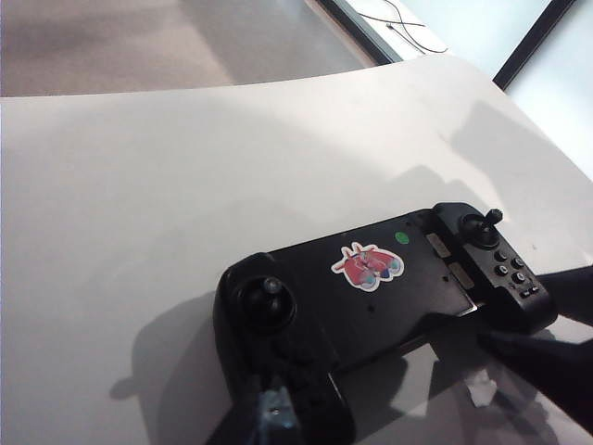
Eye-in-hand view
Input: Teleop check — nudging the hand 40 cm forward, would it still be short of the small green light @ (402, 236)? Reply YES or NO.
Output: NO.
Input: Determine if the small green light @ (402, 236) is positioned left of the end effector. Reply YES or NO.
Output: NO.
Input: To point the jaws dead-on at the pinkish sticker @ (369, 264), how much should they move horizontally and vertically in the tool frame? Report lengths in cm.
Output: 4.9 cm right, 7.3 cm down.
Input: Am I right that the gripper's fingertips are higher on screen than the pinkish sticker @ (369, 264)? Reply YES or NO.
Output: NO.
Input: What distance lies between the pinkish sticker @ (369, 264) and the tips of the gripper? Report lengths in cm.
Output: Around 18.0 cm.
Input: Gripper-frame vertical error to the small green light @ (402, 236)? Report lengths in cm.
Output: 7.1 cm down.
